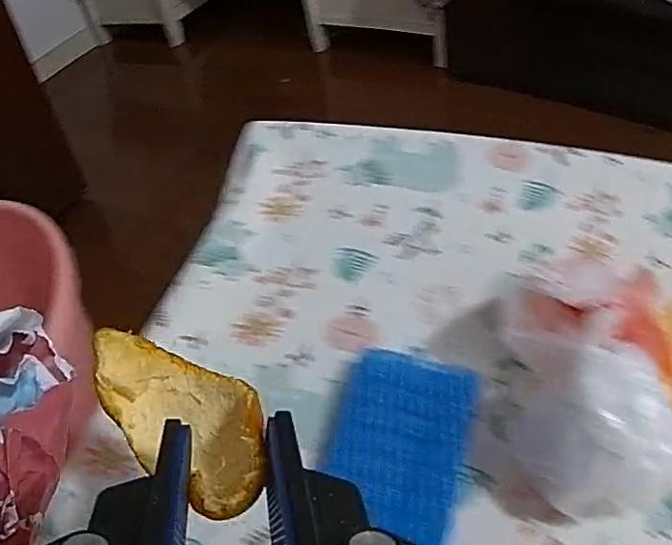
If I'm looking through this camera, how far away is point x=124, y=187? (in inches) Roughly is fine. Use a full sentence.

The estimated depth of point x=124, y=187 from the camera is 49 in.

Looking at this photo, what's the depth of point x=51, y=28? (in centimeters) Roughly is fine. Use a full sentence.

Looking through the camera, point x=51, y=28 is about 175 cm away.

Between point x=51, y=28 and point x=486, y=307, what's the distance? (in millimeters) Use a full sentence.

Between point x=51, y=28 and point x=486, y=307, the distance is 1986 mm.

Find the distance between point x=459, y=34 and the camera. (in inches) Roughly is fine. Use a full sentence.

Point x=459, y=34 lies at roughly 50 in from the camera.

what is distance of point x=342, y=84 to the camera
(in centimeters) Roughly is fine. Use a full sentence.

From where the picture was taken, point x=342, y=84 is about 144 cm away.

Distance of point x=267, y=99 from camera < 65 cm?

no

